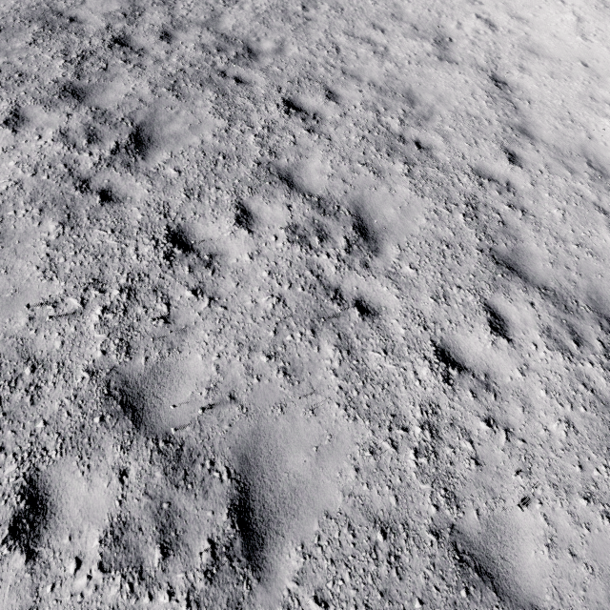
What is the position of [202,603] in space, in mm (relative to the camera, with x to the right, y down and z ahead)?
(-900, 2625, 2680)

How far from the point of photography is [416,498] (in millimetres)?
3381

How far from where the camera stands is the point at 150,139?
206 inches

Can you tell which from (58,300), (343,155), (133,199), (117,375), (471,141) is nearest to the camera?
(117,375)

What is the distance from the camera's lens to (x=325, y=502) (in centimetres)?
320

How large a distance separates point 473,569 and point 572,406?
2.48 meters

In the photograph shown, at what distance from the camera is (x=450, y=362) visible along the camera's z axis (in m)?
4.14

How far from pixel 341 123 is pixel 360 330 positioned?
461cm

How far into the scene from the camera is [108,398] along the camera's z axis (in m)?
3.28

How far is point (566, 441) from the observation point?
387 centimetres

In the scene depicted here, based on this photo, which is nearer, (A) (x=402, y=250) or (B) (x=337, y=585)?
(B) (x=337, y=585)

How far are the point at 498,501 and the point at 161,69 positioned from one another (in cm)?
930

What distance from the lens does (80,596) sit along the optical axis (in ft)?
8.41

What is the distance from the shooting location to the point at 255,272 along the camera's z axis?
4.32 m

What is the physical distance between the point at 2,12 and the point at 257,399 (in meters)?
10.0

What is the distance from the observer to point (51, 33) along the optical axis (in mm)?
6469

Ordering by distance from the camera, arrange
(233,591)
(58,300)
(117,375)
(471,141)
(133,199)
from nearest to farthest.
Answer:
(233,591)
(117,375)
(58,300)
(133,199)
(471,141)

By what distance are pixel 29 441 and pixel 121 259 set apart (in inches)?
88.3

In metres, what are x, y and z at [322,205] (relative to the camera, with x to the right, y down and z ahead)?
(0.30, -1.67, 5.12)

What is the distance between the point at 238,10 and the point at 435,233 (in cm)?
858

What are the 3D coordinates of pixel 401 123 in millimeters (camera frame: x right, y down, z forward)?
(2085, -3914, 6574)

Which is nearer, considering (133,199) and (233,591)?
(233,591)

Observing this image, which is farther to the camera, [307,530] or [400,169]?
[400,169]
